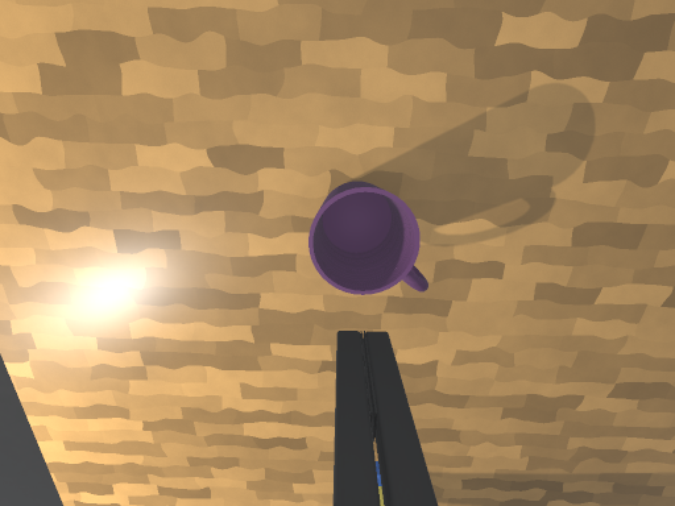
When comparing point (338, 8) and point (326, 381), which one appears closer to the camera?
point (338, 8)

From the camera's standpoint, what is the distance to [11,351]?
0.32 m

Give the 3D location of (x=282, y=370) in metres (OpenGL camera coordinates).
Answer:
(-0.067, -0.144, -0.323)

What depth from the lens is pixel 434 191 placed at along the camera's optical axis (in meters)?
0.26

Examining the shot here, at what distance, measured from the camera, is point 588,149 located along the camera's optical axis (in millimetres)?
244

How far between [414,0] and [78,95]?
30.1 centimetres

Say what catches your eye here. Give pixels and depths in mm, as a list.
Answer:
- mug [365,240]: 269 mm

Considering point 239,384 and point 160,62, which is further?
point 239,384

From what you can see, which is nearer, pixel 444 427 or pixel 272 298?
pixel 272 298

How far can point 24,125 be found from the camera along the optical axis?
246 mm

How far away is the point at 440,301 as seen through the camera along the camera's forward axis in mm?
292

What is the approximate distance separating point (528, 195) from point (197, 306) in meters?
0.36

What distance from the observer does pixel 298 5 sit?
0.21 m

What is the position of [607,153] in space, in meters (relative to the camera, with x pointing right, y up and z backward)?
(0.248, 0.092, -0.245)

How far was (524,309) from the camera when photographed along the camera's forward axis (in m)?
0.29

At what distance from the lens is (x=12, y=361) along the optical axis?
12.84 inches

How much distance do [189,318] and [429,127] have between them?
0.32 m

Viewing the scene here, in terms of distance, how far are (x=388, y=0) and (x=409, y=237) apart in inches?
7.61
